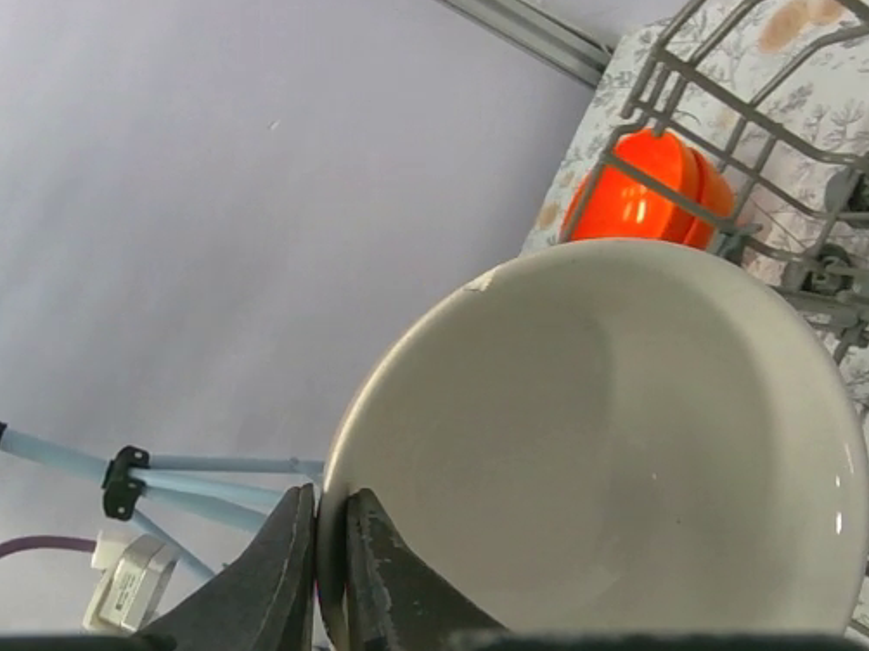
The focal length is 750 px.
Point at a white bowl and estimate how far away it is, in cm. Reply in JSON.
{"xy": [601, 440], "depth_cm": 17.6}
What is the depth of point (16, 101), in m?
0.70
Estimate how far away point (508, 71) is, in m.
0.77
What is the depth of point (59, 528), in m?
0.81
